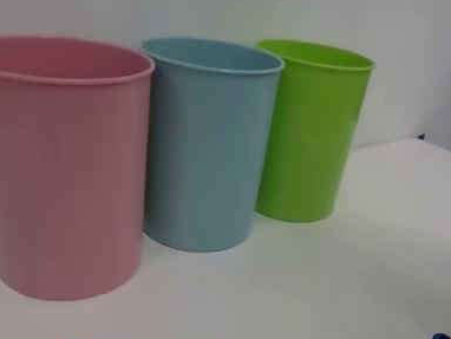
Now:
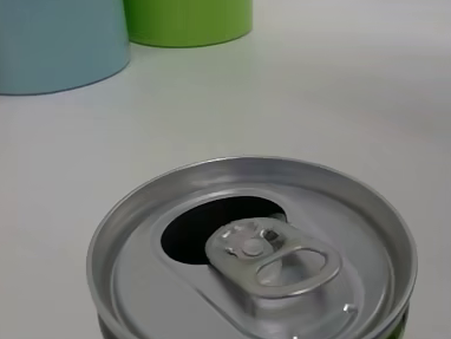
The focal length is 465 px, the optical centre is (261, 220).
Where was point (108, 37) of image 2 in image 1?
[248, 219]
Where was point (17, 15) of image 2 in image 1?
[202, 207]
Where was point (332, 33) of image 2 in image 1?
[393, 224]
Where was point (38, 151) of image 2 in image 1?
[209, 306]
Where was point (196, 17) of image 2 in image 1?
[303, 204]
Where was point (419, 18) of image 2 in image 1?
out of view
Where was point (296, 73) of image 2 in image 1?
[369, 264]
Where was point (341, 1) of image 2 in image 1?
[399, 188]
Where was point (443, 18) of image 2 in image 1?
out of view
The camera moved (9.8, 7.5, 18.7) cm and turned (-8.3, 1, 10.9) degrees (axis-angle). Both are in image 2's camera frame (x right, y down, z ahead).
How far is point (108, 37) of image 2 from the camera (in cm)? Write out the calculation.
Match in image 1: (248, 219)
Lens distortion: small
Corrected for the turn = (248, 219) rotated by (8.3, -1, -10.9) degrees = (233, 155)
Parallax in x = 233 - 108 = 125 px
Pixels from centre = 233 - 261 = -28 px
Depth = (focal length × move right - pixels from centre × move ahead) / parallax = (465 × 9.8 - (-28) × 18.7) / 125 = (4557 - (-523.6)) / 125 = 5080.6 / 125 = 40.6 cm
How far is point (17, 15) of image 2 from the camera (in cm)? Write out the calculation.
Match in image 1: (202, 207)
Lens distortion: small
Corrected for the turn = (202, 207) rotated by (8.3, -1, -10.9) degrees = (185, 152)
Parallax in x = 185 - 17 = 168 px
Pixels from centre = 185 - 261 = -76 px
Depth = (focal length × move right - pixels from centre × move ahead) / parallax = (465 × 9.8 - (-76) × 18.7) / 168 = (4557 - (-1421.2)) / 168 = 5978.2 / 168 = 35.6 cm
